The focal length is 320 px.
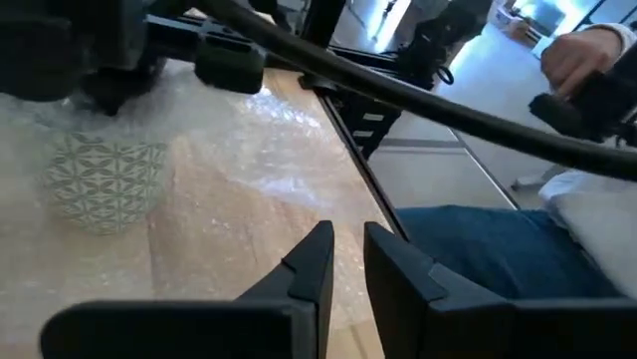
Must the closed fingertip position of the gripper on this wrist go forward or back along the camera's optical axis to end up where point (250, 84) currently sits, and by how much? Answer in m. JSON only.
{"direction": "forward", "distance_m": 0.054}

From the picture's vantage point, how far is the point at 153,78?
0.553ft

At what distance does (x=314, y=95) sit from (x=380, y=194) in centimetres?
18.2

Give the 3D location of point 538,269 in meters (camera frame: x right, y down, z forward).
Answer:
(0.334, 0.133, 0.490)

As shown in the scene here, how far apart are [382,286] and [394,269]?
0.012 meters

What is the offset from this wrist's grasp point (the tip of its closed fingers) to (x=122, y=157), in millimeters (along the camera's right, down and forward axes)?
(-118, -33, 64)

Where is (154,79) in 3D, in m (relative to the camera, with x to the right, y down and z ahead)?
(-0.088, -0.055, 0.169)

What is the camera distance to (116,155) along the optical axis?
0.171m

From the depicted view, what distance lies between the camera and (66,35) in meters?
0.096

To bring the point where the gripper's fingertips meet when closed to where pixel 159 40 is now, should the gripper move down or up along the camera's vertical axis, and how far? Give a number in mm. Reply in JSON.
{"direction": "up", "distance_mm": 91}

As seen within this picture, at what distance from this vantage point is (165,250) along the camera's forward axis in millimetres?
236

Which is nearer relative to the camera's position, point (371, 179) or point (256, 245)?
point (256, 245)

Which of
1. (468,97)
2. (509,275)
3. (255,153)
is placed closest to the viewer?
(255,153)

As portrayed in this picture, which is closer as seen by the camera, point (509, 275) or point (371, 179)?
point (371, 179)

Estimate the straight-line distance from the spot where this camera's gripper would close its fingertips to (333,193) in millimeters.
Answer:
234

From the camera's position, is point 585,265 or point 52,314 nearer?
point 52,314

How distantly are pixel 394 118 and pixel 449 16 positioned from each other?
0.193 meters

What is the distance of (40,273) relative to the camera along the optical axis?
0.197 m

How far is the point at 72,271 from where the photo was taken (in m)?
0.204

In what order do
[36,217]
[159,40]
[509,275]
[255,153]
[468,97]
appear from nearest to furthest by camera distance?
[159,40] < [36,217] < [255,153] < [509,275] < [468,97]

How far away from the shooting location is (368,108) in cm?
58.7

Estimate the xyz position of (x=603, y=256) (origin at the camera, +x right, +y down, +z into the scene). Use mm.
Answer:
(436, 114, 492)

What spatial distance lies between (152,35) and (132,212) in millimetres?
122

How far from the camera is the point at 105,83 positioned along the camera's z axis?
0.512 ft

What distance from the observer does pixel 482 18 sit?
0.493 m

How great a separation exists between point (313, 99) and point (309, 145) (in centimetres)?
10.2

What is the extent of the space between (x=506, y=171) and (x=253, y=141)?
2.496 metres
